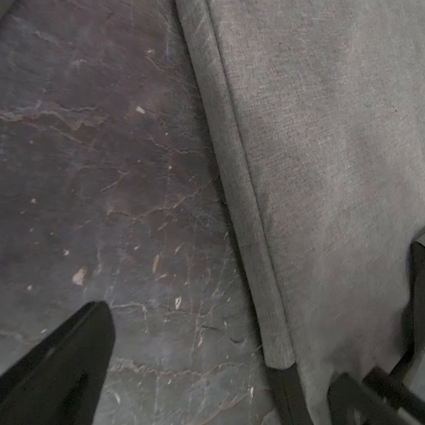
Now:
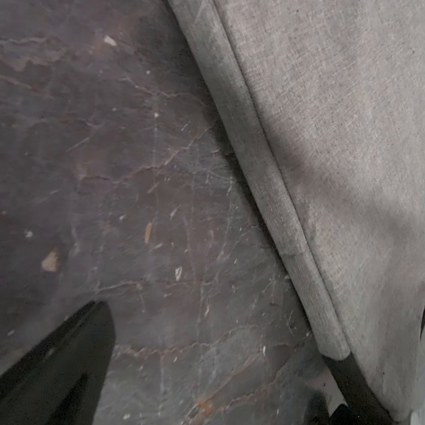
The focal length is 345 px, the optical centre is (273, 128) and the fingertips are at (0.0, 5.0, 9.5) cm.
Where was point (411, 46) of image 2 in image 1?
[394, 105]
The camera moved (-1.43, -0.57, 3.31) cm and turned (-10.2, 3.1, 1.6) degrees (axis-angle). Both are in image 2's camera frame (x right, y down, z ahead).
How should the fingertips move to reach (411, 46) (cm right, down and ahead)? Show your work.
Same point in image 1: (394, 105)
Lens distortion: small
With the camera's turn undone = (394, 105) rotated by (10.2, -3.1, -1.6) degrees = (375, 40)
Disparity in x = 375 − 411 = -36 px
Pixels from centre = 375 − 273 = 102 px
Depth = (focal length × move right − pixels from centre × move ahead) ÷ disparity = (345 × (-1.43) − 102 × 3.31) ÷ (-36) = (-493.35 − 337.62) ÷ (-36) = -830.97 ÷ (-36) = 23.1 cm
Right of the camera ≈ 9.3 cm
Down from the camera ≈ -5.1 cm
From the fingertips = (right, down, depth) − fingertips = (9.3, -5.1, 23.1) − (0.0, 5.0, 9.5) = (9.3, -10.1, 13.6) cm
Between the fingers? no
